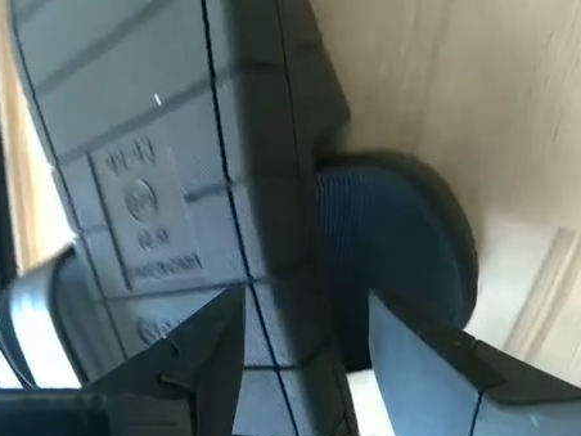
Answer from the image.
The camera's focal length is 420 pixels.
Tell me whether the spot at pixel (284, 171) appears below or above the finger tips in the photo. above
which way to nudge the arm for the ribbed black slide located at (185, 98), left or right left
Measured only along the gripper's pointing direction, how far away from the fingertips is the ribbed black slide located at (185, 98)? 1.1 in
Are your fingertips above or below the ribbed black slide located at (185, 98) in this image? below
